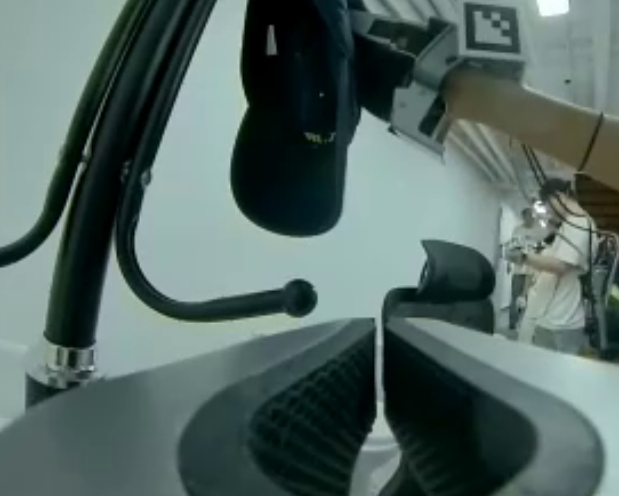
The range from the camera to the cap at x=298, y=97 is 253 millimeters.
In camera coordinates, pixel x=158, y=99 has a depth of 206 millimeters.
The camera is separated from pixel x=599, y=200 by 3580 millimeters.
The estimated distance from pixel x=599, y=200 to pixel x=222, y=67 is 4739 millimeters.
The vector from the cap at x=298, y=97 to pixel x=158, y=99 has a length of 104 millimeters.
The range from the camera to pixel x=62, y=261 is 200 millimeters.
